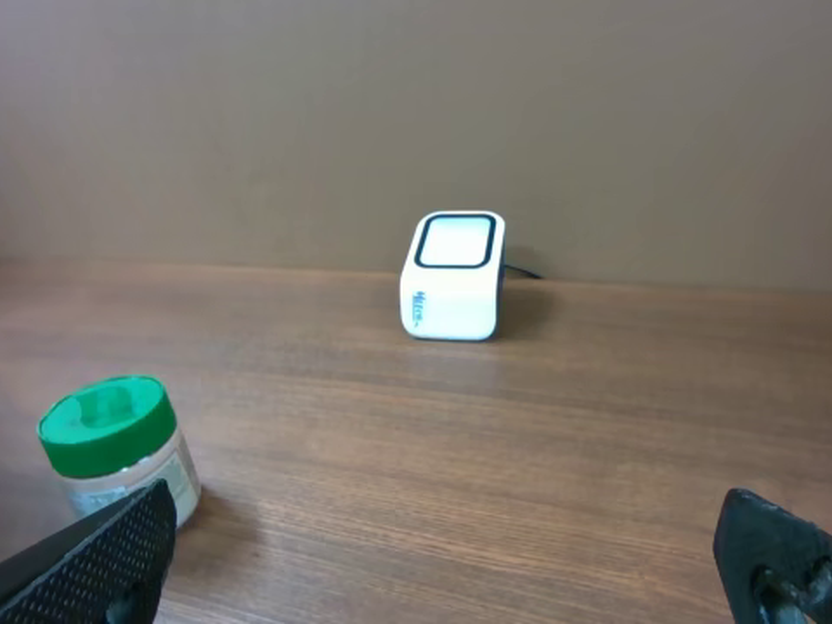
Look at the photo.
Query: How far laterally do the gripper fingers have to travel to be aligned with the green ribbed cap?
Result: Left 181 mm
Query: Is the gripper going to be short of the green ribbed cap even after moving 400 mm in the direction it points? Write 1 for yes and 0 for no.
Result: 0
